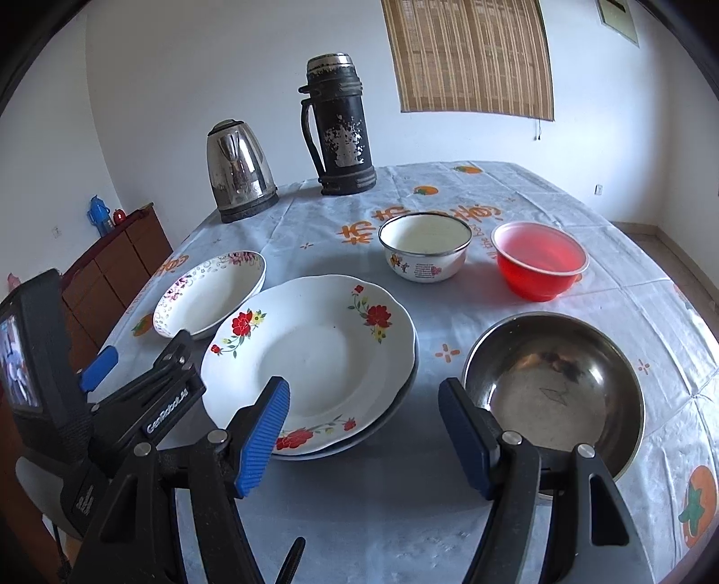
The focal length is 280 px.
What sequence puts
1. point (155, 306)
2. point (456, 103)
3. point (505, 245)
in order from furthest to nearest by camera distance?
point (456, 103) > point (155, 306) > point (505, 245)

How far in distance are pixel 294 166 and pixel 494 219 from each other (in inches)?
66.78

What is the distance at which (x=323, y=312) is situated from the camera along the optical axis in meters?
0.261

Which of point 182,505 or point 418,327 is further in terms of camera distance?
point 418,327

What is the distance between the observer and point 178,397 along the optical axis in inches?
5.06

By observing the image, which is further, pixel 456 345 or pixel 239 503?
pixel 456 345

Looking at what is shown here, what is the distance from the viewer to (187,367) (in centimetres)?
13.7

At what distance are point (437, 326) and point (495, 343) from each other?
0.303ft

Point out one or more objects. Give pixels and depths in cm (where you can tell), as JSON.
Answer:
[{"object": "red plastic bowl", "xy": [539, 260], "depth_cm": 28.7}, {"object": "red-flower plate", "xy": [315, 355], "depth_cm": 24.0}, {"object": "steel bowl", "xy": [553, 387], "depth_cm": 15.6}, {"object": "white enamel bowl", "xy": [425, 251]}]

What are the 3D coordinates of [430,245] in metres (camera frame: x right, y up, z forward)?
(0.088, 0.083, 0.343)

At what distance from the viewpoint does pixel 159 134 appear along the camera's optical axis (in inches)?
54.92

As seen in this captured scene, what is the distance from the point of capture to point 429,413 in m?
0.190

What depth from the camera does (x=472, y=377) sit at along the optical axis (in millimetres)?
150

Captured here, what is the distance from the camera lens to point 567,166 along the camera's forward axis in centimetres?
153.2

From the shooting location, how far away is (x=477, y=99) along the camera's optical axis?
134.9cm

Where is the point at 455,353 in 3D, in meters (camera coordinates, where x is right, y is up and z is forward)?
(0.080, -0.038, 0.227)

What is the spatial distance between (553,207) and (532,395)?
0.460m

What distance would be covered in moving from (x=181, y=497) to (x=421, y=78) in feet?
6.846
